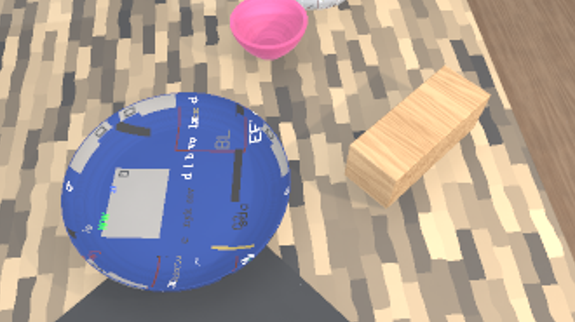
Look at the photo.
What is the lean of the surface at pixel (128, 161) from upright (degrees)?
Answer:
89
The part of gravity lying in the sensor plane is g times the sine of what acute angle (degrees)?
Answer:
33
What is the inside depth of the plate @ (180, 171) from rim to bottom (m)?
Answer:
0.027
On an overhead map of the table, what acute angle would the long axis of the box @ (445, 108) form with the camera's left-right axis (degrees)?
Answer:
44
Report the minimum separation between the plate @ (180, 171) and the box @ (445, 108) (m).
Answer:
0.060
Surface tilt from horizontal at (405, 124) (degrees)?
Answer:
0
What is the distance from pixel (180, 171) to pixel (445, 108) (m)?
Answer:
0.283
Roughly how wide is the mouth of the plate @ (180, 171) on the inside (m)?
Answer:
0.228
